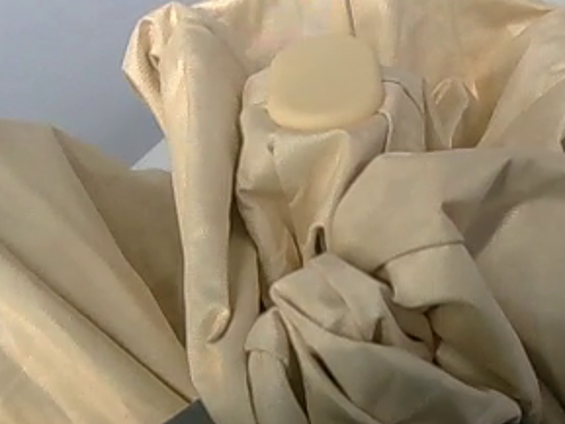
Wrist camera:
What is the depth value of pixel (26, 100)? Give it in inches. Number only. 32.3
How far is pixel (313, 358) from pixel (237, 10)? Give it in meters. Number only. 0.076
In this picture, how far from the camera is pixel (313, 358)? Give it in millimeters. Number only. 89
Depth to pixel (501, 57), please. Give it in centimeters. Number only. 13.7
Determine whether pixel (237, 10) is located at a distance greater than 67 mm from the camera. Yes
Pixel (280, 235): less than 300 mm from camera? Yes
